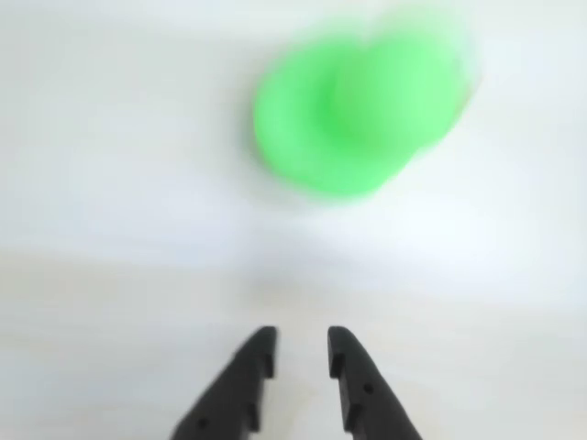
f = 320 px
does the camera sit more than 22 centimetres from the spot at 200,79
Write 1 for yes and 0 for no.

0

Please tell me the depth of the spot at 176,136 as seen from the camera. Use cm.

Somewhere near 15.9 centimetres.

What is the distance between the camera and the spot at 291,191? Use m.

Somewhere near 0.158 metres.

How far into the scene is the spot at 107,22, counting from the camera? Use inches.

Its depth is about 6.5 inches.

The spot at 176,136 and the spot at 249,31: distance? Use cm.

My estimate is 6.8 centimetres.

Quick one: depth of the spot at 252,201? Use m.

It's roughly 0.157 metres from the lens.

